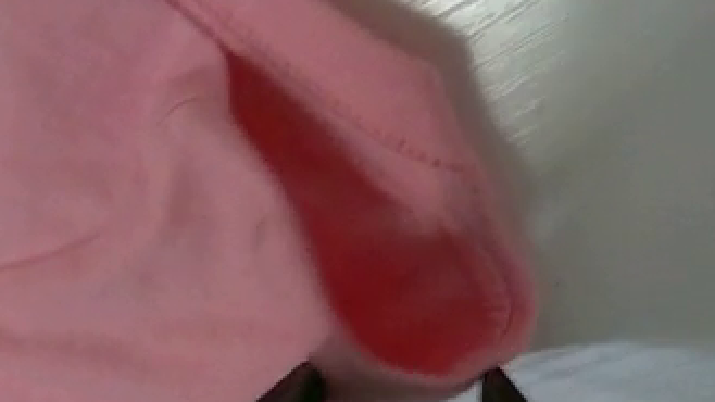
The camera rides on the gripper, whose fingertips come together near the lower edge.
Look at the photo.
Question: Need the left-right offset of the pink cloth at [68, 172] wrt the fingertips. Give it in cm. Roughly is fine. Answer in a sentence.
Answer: My estimate is 6 cm to the left.

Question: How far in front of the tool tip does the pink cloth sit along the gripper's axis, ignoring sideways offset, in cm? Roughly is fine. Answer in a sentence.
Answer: It's 4 cm.

